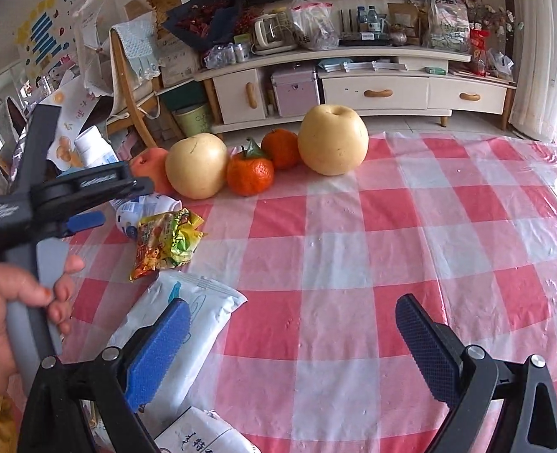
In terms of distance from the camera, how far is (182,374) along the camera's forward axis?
5.64 inches

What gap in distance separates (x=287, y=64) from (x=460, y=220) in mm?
1255

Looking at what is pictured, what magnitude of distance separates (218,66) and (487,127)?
156.0 centimetres

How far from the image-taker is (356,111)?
117.2cm

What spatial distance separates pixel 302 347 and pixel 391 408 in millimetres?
77

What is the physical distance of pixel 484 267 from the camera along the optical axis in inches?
6.46

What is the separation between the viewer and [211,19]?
95.5 cm

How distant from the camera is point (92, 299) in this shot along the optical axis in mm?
234

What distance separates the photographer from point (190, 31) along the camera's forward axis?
977mm

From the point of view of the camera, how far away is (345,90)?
1102 millimetres

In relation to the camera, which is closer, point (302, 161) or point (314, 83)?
point (302, 161)

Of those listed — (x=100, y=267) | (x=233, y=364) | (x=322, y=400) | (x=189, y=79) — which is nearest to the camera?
(x=322, y=400)

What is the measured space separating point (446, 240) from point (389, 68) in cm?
122.1

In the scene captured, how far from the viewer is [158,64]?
1.15 metres

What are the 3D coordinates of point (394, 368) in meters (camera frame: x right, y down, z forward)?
(0.076, 0.094, 0.138)

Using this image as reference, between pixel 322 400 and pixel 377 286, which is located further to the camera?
pixel 377 286

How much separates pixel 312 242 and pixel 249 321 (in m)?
0.09

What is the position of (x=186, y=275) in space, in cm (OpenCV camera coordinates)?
(-8.3, 4.4, 21.8)

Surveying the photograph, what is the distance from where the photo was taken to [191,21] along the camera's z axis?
965 mm

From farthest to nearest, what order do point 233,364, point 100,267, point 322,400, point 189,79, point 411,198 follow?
point 189,79
point 100,267
point 411,198
point 233,364
point 322,400

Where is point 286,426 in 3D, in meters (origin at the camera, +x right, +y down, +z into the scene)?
(0.003, 0.128, 0.127)

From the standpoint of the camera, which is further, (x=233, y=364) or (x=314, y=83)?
(x=314, y=83)

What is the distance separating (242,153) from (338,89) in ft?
3.50
